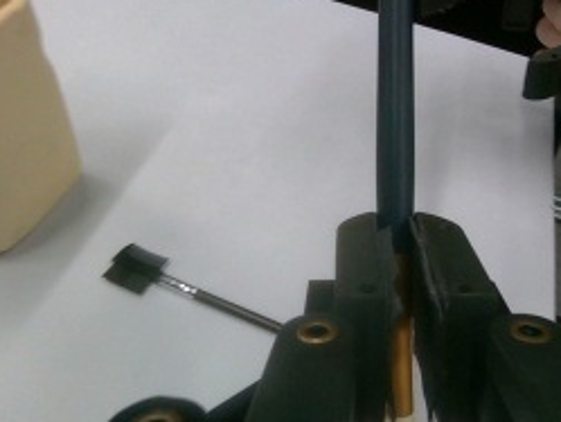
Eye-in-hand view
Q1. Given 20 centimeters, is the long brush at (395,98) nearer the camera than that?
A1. Yep

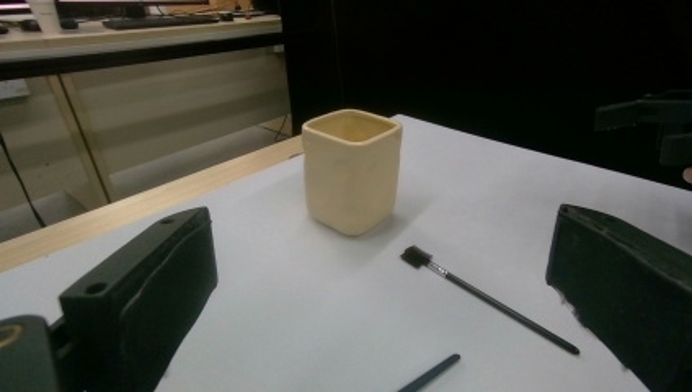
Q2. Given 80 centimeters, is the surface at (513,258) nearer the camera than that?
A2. Yep

